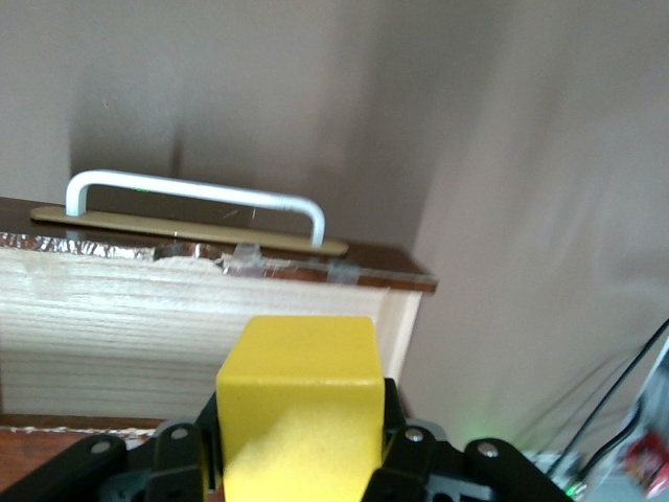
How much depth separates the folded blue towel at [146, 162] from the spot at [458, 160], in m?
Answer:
no folded blue towel in this image
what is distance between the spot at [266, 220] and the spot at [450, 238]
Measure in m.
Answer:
0.214
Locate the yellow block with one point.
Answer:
[298, 402]
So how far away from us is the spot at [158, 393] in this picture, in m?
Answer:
0.363
